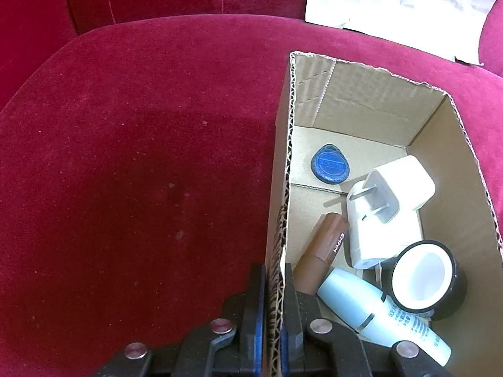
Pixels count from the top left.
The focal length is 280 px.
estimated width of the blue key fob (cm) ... 2.8
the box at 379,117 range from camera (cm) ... 18.9
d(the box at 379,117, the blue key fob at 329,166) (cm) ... 5.6
